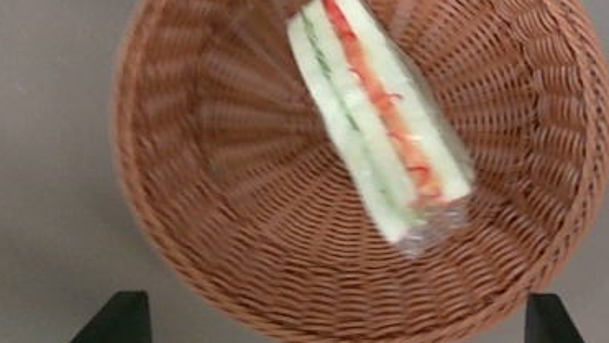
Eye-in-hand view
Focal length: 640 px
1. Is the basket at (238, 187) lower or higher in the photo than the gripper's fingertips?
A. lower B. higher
B.
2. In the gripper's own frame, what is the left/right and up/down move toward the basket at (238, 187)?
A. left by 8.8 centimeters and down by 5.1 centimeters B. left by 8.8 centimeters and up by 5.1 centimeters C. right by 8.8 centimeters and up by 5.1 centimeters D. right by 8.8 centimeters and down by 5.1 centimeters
A.
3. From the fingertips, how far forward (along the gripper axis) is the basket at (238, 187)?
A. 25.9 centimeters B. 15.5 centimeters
A.
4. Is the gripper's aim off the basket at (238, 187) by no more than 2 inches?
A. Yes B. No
B.
